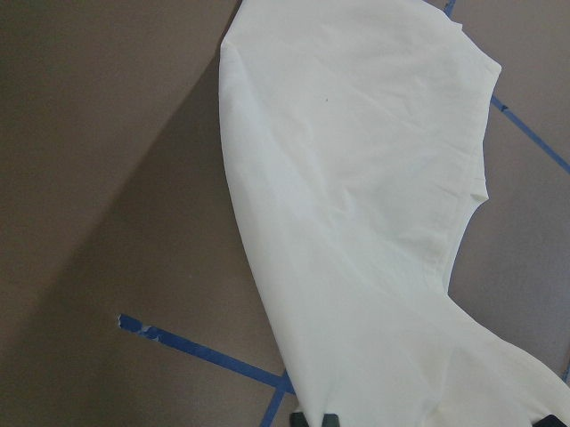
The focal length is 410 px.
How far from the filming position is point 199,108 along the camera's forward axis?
1.163ft

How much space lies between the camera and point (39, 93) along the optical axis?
30.6cm

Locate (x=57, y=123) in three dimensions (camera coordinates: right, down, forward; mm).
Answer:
(-171, -70, 311)

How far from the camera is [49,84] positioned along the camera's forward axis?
1.012 feet

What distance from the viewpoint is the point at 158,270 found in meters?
0.340

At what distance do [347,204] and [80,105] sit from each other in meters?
0.249

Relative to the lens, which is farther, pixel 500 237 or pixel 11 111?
pixel 500 237

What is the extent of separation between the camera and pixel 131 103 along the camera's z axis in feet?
1.090

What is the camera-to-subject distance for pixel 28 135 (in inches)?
11.93

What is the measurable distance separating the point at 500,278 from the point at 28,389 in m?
0.498

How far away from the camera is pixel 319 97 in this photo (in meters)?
0.401

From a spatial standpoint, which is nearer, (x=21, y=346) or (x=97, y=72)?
(x=21, y=346)

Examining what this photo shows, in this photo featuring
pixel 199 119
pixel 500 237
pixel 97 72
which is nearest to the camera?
pixel 97 72

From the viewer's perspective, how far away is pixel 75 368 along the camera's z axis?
1.026ft

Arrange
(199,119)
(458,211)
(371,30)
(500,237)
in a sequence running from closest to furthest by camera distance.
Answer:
(199,119), (371,30), (458,211), (500,237)

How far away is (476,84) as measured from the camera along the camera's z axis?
48.8cm

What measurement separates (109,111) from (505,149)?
45.3cm

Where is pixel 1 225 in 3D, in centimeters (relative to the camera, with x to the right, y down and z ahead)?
(-20.3, 0.7, 29.5)

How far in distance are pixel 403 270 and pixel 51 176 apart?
0.338 meters

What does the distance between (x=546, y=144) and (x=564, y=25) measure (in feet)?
0.577

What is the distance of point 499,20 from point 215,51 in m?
0.375

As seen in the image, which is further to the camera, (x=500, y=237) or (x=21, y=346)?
(x=500, y=237)

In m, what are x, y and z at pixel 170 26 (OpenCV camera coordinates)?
(-0.096, -0.159, 0.346)
